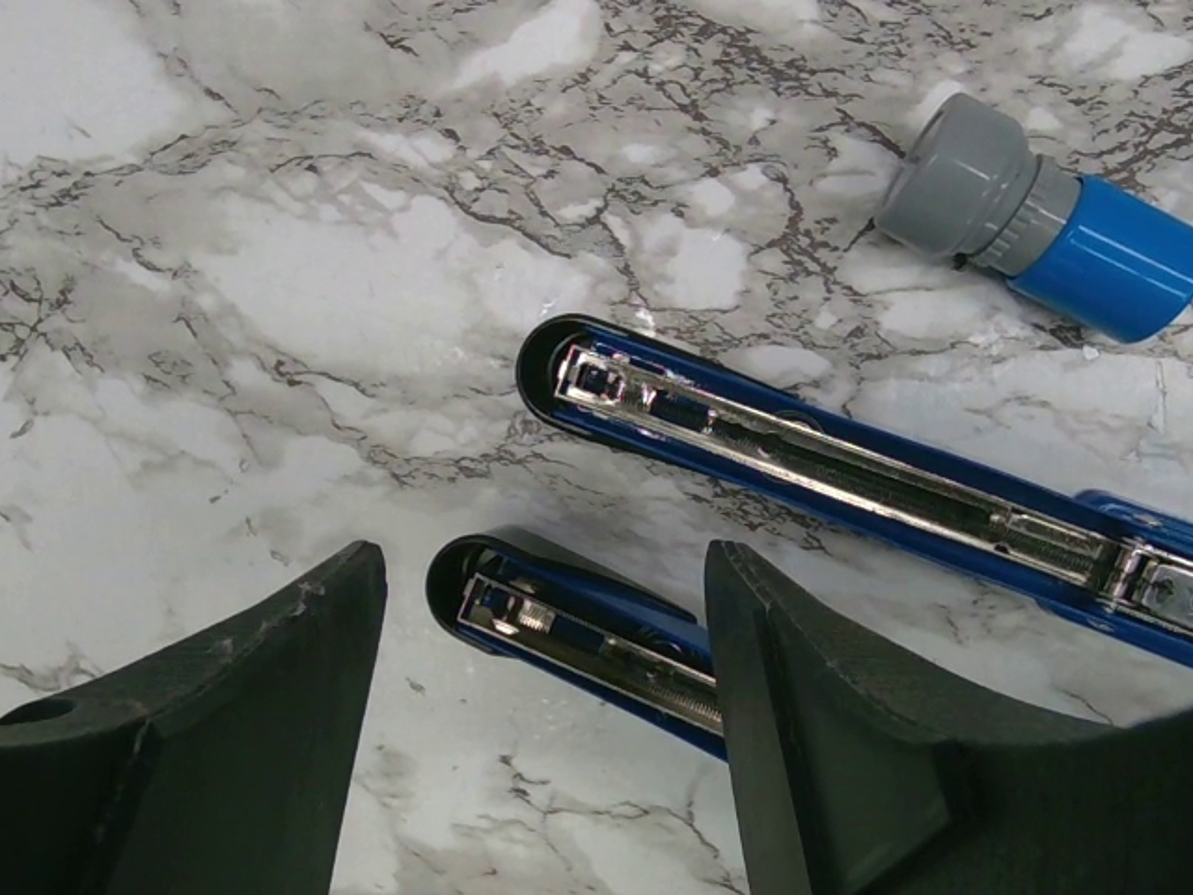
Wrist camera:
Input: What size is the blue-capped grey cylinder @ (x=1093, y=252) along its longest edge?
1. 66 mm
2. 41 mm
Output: 1. 66 mm
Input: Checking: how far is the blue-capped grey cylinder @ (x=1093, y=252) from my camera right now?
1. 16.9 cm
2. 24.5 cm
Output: 1. 16.9 cm
